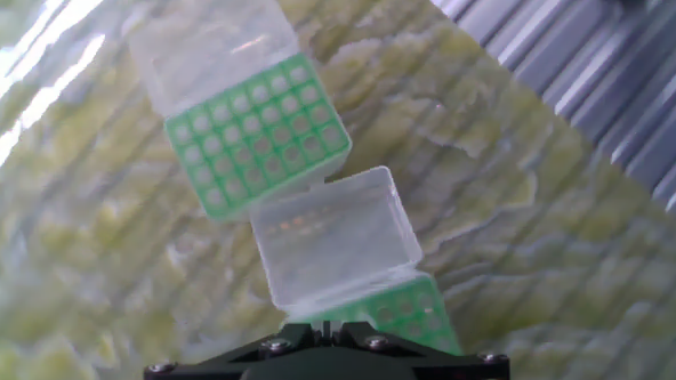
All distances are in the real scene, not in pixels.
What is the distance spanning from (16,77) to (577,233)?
598 mm

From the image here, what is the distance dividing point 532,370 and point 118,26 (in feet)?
1.818

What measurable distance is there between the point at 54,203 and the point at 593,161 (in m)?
0.557

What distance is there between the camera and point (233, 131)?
0.397 metres

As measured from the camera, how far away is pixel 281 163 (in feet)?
1.300

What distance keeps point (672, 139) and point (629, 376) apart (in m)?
0.254

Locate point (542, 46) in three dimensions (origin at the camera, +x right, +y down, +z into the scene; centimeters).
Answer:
(21.7, -15.2, 54.9)

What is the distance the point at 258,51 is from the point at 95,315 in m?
0.315

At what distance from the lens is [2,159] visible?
52.2cm

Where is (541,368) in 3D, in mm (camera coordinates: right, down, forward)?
(212, 185, 541)

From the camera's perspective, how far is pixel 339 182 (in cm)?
44.9

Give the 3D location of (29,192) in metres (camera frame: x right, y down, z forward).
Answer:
(-0.312, 0.002, 0.522)

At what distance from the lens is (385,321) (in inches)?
15.91

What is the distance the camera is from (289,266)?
0.527m

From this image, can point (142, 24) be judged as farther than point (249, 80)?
Yes

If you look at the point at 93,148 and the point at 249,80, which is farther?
the point at 93,148

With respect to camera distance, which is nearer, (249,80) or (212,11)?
(249,80)

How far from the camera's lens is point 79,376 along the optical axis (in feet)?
1.716

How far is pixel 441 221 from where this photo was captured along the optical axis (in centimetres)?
53.8

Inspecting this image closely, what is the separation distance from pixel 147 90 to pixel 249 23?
125 mm

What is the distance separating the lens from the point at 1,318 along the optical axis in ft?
1.707
